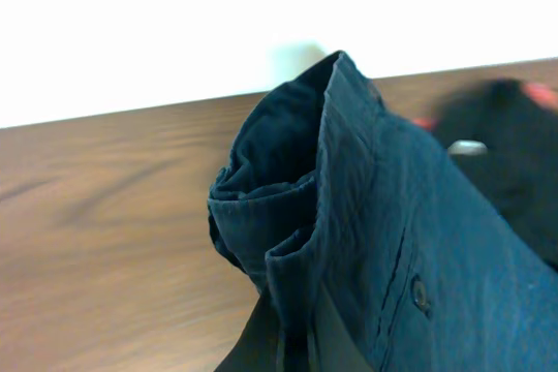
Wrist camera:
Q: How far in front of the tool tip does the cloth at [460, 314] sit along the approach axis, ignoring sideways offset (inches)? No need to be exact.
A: 5 in or so.
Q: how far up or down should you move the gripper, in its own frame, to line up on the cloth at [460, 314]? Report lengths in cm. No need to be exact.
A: Move 13 cm down.
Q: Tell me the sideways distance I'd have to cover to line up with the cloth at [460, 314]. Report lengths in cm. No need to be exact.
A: My estimate is 13 cm to the right.
